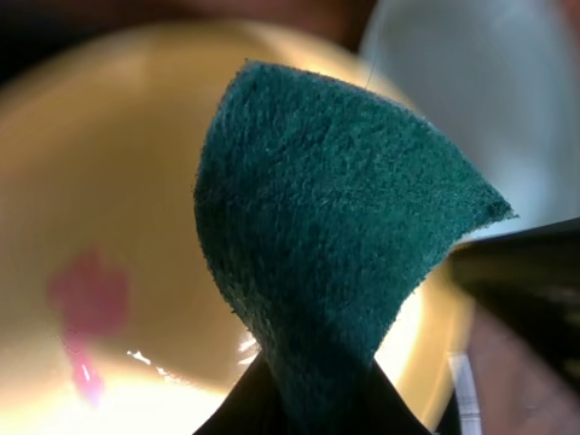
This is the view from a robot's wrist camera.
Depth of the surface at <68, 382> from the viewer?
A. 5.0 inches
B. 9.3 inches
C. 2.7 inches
A. 5.0 inches
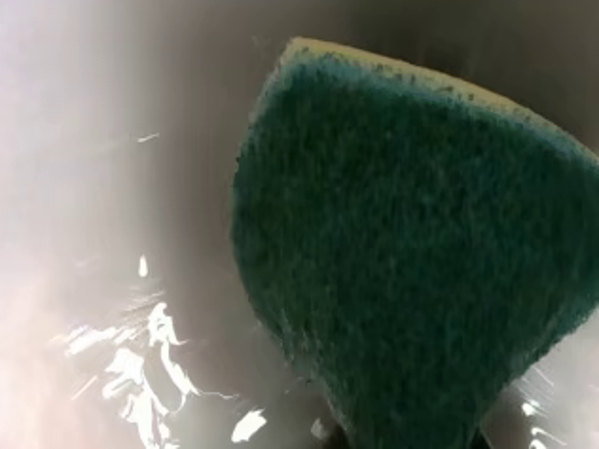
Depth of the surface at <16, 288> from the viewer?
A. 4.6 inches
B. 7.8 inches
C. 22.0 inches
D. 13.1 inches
A. 4.6 inches
